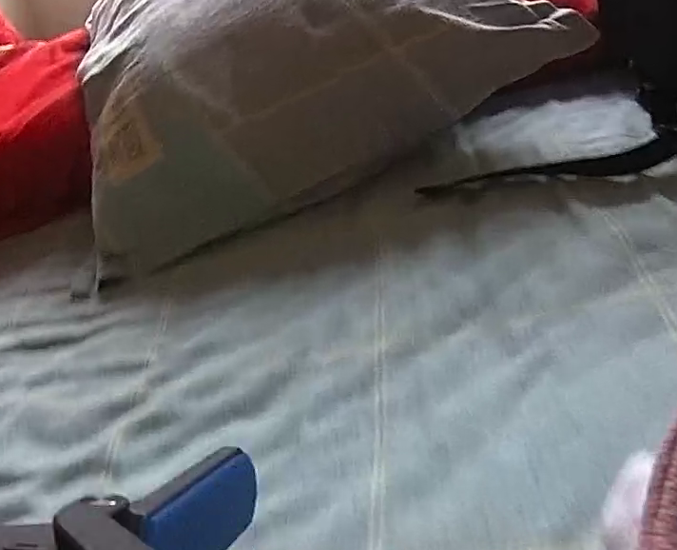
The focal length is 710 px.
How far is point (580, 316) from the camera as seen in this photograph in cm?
36.7

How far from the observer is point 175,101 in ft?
1.88

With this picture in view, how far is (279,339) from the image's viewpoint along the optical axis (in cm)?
43.3

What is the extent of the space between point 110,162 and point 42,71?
1.212 feet

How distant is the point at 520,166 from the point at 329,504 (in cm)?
31.5

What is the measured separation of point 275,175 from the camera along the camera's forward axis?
552 millimetres

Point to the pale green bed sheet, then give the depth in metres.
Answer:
(354, 333), 0.415 metres

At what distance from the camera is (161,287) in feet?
1.74

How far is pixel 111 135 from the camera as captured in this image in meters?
0.60

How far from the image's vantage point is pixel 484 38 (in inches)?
21.20

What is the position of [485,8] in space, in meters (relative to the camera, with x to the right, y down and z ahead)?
(0.116, -0.224, 0.555)

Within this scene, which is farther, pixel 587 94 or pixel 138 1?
pixel 138 1

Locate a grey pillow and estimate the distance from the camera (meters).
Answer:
[287, 67], 0.560 meters

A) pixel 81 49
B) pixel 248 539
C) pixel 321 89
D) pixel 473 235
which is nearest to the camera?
pixel 248 539

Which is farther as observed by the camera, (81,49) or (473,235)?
(81,49)

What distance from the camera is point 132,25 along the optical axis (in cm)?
68.4

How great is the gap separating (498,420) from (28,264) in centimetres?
50.4

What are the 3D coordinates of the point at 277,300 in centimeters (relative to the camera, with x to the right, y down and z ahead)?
(-4.1, 1.6, 47.0)

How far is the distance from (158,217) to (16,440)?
8.49 inches
